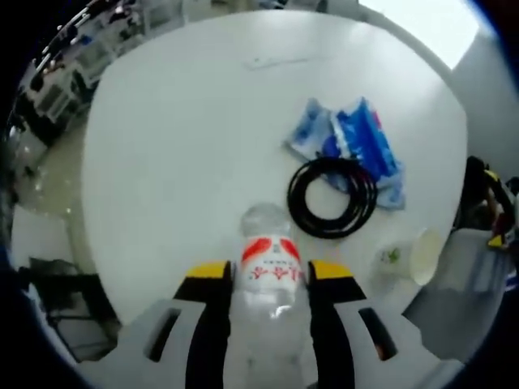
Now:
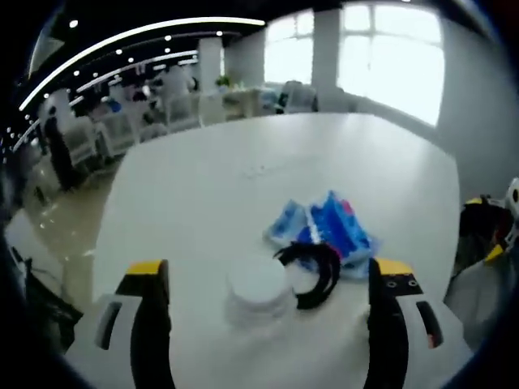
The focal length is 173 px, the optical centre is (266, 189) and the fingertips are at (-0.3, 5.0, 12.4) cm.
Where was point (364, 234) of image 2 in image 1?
[392, 157]
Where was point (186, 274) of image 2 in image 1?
[191, 204]
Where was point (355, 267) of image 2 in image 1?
[382, 192]
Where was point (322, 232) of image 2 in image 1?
[352, 146]
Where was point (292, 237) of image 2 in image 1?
[317, 147]
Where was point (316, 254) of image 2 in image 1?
[346, 171]
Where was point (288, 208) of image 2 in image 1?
[310, 109]
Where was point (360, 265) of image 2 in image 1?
[386, 192]
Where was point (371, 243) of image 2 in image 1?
[398, 169]
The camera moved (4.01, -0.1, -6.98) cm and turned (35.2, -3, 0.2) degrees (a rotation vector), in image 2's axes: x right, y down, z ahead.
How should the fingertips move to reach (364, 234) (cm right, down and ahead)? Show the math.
Same point in image 1: (392, 157)
Lens distortion: too large to triangulate
Depth ≈ 28.0 cm
Right of the camera ≈ 18.5 cm
Down from the camera ≈ 8.4 cm
From the fingertips = (right, down, depth) − fingertips = (18.5, 8.4, 28.0) − (-0.3, 5.0, 12.4) = (18.8, 3.4, 15.6) cm
Between the fingers? no
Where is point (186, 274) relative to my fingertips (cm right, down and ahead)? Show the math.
Same point in image 1: (191, 204)
Lens distortion: too large to triangulate
Depth ≈ 23.9 cm
Right of the camera ≈ -13.3 cm
Down from the camera ≈ 14.0 cm
From the fingertips = (right, down, depth) − fingertips = (-13.3, 14.0, 23.9) − (-0.3, 5.0, 12.4) = (-13.0, 9.0, 11.5) cm
Between the fingers? no
